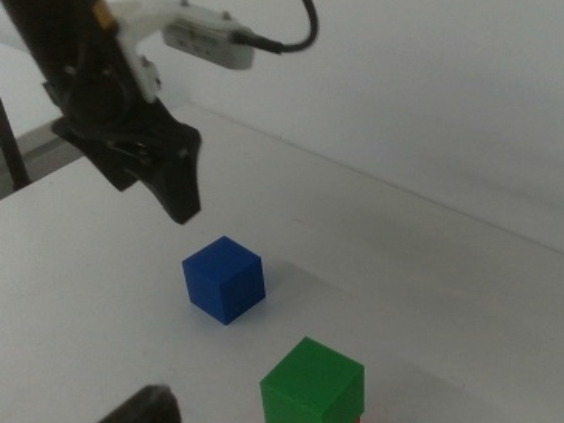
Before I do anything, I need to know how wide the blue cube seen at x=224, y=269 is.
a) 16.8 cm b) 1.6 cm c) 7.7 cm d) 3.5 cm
c

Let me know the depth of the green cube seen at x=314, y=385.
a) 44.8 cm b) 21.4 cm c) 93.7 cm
a

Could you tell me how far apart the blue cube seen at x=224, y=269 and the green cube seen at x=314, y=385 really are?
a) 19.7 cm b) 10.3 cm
a

